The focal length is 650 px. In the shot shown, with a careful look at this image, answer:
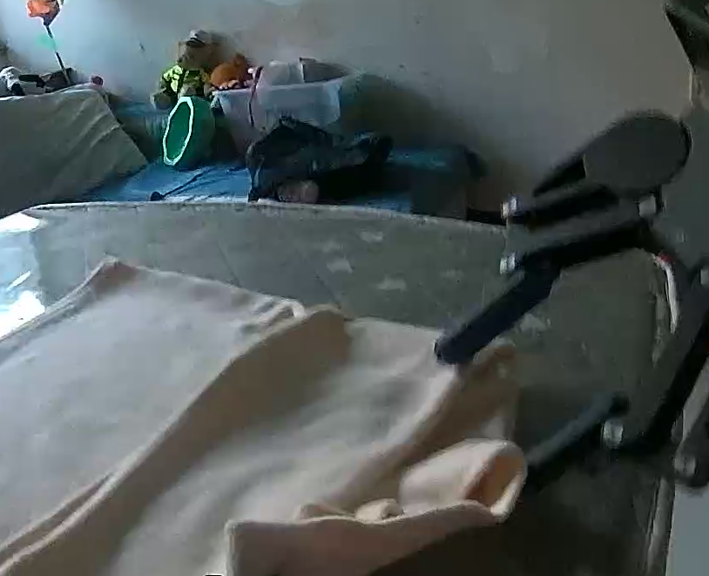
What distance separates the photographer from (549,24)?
180.9cm

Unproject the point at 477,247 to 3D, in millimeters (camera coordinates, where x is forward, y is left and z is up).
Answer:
(461, -88, 31)

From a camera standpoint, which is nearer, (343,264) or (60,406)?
(60,406)

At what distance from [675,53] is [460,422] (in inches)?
73.31

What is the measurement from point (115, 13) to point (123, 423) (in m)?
2.62

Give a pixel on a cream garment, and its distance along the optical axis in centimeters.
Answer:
(84, 413), 29.3 centimeters

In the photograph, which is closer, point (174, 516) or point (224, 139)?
point (174, 516)

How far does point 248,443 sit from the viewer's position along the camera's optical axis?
0.25 metres

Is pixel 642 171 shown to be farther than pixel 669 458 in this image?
Yes

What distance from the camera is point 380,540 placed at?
15.8 cm

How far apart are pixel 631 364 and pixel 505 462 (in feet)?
0.51

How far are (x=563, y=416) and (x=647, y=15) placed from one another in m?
1.82

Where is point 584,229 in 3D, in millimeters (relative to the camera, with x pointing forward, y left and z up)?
(225, -84, 24)

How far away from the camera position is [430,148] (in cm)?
206.7

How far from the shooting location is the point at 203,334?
35.1 cm

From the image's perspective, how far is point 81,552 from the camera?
7.14 inches

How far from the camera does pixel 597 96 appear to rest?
72.30 inches

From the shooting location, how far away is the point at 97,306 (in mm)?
408
